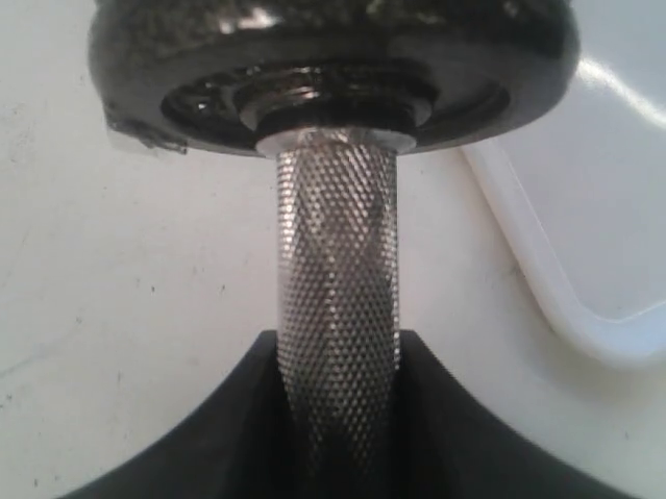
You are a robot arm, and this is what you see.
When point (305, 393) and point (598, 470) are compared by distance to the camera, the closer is point (305, 393).
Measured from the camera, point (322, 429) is 9 cm away.
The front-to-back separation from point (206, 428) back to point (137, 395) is 8 cm.
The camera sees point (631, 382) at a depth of 18 cm.
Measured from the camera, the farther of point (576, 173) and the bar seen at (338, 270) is point (576, 173).
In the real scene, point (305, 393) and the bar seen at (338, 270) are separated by 2 cm, point to point.
